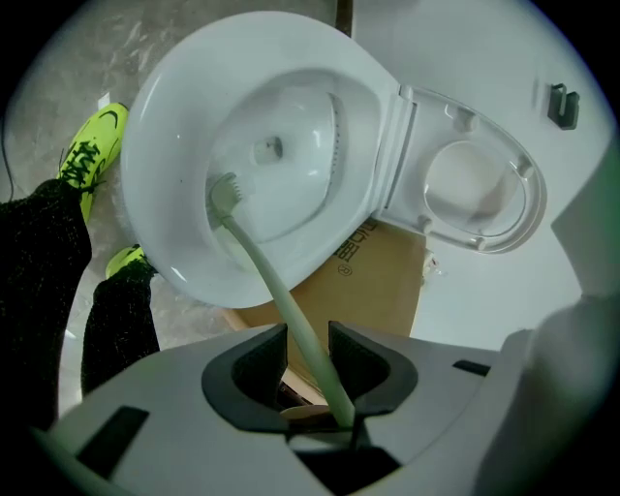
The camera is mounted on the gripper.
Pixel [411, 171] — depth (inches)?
Close to 13.1 in.

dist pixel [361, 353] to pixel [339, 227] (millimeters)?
It's about 294 mm.

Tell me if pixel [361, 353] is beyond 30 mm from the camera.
Yes.

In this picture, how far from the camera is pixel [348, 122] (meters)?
Roughly 0.274 m from the viewpoint.

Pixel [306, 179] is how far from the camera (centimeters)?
The camera is 40.2 cm from pixel [306, 179].

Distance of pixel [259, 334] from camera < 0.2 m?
Yes.

